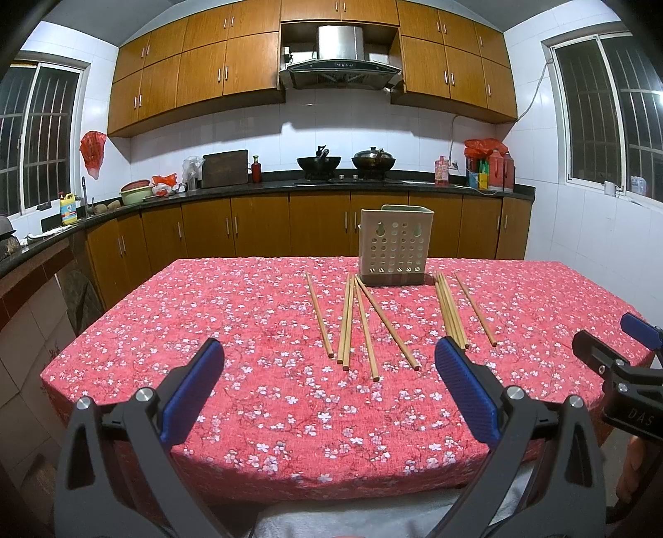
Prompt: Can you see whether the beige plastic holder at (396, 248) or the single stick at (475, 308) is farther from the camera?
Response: beige plastic holder

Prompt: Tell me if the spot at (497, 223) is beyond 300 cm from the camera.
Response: No.

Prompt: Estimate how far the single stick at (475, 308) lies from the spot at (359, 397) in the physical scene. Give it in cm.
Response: 26.2

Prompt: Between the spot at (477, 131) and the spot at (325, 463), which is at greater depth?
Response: spot at (477, 131)

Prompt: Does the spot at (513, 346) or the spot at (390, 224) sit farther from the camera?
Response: spot at (390, 224)

